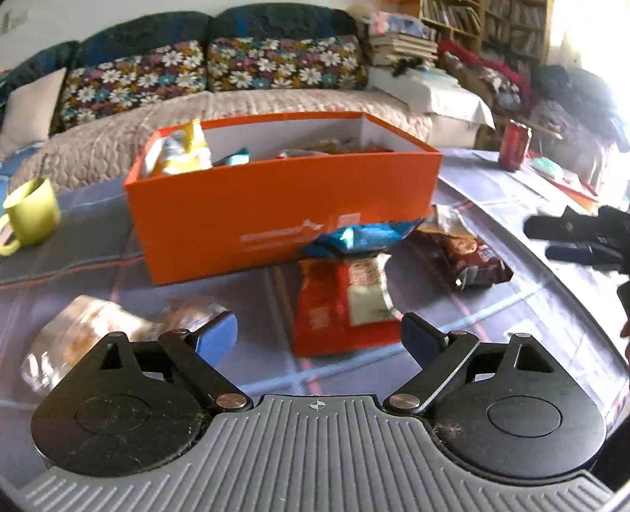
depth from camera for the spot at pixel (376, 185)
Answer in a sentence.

The distance from the camera to the spot at pixel (376, 185) is 25.6 centimeters.

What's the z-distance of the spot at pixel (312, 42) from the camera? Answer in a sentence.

From where the picture was taken, the spot at pixel (312, 42) is about 119.4 centimeters away.

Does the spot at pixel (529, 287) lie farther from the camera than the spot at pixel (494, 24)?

No

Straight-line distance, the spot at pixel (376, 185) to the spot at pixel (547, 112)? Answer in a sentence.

A straight line from the spot at pixel (376, 185) to the spot at pixel (547, 112) would be 176.8 centimeters long.

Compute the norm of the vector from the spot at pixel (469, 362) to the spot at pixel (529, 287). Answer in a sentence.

The spot at pixel (529, 287) lies at a distance from the spot at pixel (469, 362) of about 26.3 centimeters.

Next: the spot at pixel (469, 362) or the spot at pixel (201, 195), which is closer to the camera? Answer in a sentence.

In the comparison between the spot at pixel (469, 362) and the spot at pixel (201, 195), the closer to the camera is the spot at pixel (469, 362).

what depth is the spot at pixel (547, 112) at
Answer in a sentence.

The spot at pixel (547, 112) lies at roughly 121.0 centimeters from the camera.

